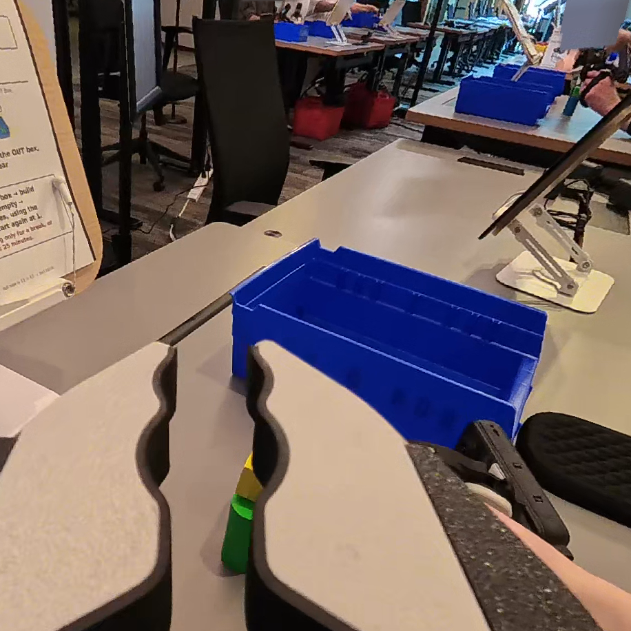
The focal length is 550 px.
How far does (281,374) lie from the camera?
0.373 ft

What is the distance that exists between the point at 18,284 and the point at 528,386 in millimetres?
499

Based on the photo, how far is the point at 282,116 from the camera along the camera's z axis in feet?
5.98

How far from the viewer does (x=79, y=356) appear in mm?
582

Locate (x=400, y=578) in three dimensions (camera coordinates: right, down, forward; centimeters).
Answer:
(1.0, 3.5, 7.2)

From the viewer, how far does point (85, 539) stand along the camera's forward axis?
2.69 inches

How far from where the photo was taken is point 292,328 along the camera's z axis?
1.789ft

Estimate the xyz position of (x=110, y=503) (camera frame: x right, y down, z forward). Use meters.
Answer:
(-0.031, 0.028, 0.075)

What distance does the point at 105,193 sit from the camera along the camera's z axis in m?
3.11

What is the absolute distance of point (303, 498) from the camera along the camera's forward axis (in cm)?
8.2

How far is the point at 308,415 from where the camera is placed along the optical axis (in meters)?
0.10

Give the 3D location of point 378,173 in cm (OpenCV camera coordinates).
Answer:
(14.6, -37.2, 162.5)

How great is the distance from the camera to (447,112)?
212.8cm
